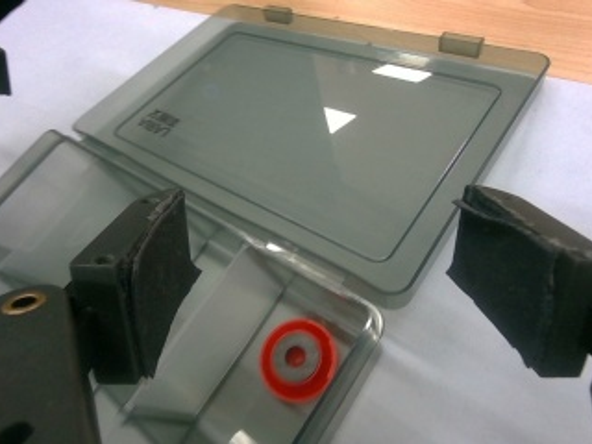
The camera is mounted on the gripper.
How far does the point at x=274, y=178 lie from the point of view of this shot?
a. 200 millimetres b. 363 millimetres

a

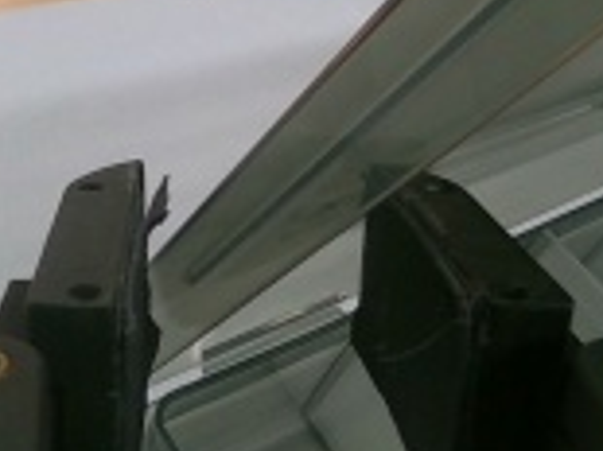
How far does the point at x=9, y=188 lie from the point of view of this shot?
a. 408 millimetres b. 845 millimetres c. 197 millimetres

c

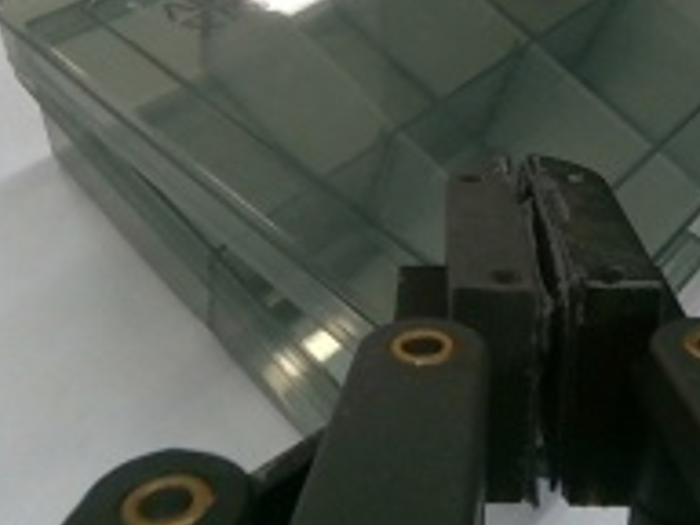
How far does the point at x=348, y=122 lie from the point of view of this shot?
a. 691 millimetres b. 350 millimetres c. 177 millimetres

c

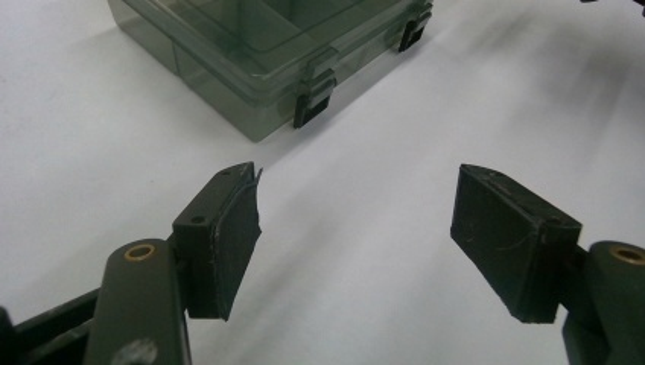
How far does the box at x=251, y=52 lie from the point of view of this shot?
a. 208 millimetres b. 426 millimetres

a

